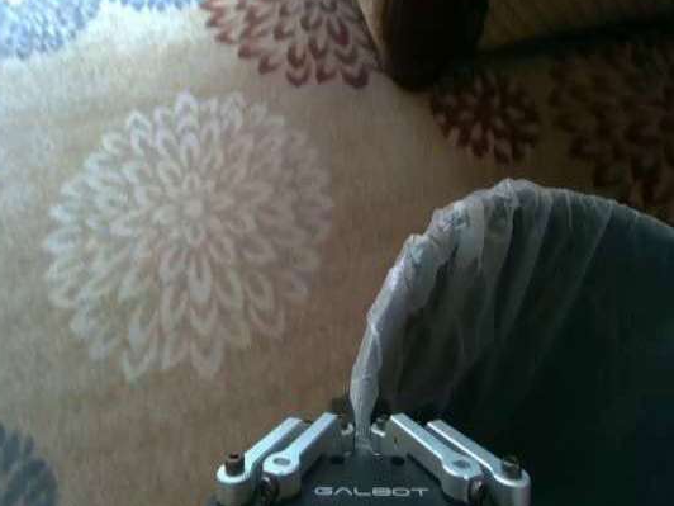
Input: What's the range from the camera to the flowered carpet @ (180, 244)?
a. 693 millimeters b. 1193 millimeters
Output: a
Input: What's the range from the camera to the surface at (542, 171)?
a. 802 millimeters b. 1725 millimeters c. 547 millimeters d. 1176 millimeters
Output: a
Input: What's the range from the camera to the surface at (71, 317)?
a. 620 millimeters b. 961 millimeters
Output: a
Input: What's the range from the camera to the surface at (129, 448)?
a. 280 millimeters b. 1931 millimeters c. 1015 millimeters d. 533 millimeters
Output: d
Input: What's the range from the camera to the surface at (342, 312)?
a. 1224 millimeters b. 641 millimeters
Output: b
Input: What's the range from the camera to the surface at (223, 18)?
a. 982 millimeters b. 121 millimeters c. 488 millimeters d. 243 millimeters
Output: a
